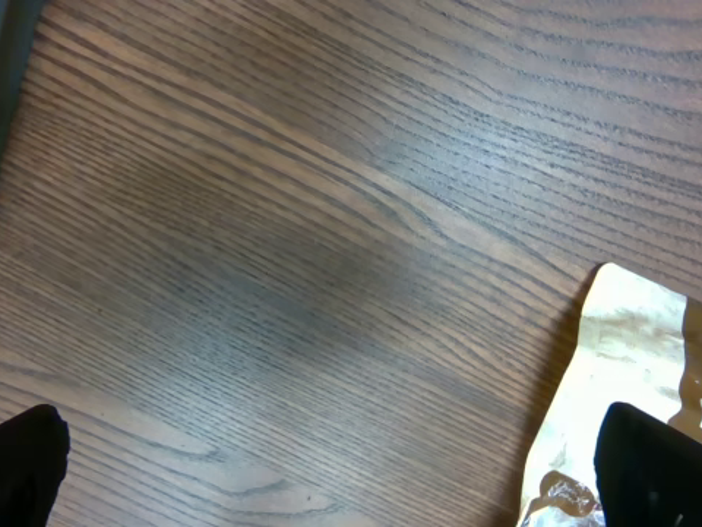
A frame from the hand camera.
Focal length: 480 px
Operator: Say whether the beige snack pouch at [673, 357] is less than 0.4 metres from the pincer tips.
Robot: yep
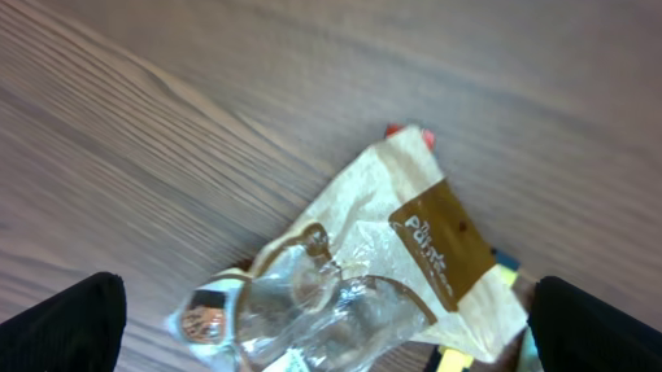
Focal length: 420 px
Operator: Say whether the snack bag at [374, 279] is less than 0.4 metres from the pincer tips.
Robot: yep
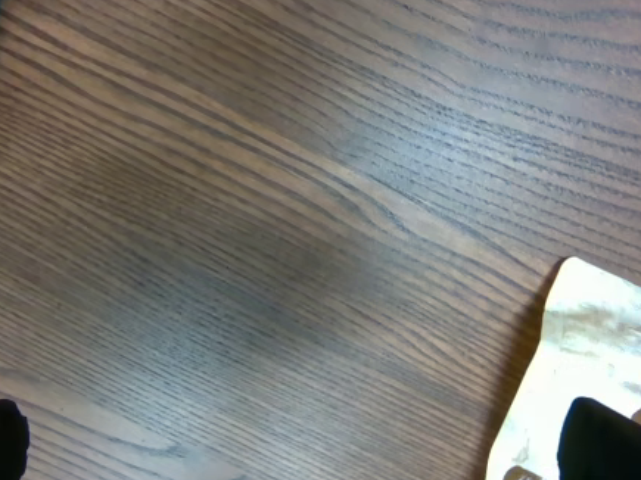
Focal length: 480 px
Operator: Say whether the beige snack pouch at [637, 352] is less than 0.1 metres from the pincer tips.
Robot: nope
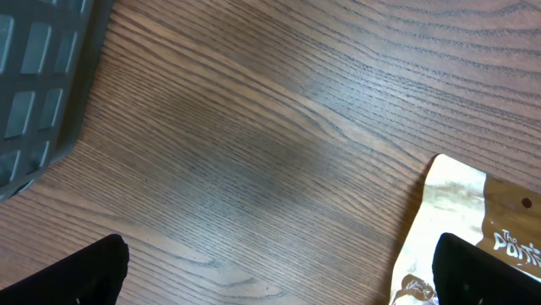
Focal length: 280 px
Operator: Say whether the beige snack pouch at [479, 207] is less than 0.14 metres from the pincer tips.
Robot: nope
